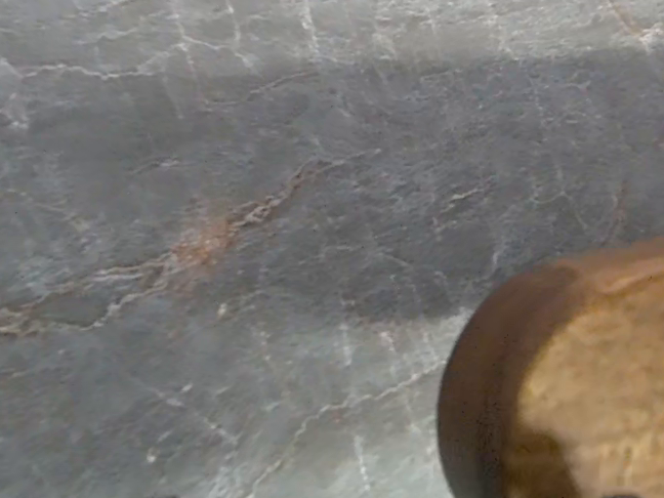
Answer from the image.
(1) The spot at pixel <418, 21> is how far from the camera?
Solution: Around 19.8cm
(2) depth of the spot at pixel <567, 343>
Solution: Around 10.1cm
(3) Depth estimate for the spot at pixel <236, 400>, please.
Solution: Around 17.5cm
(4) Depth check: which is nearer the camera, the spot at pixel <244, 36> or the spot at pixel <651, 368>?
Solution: The spot at pixel <651, 368>
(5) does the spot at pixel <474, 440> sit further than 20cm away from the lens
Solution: No
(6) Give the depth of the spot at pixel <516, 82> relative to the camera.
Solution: Around 20.3cm
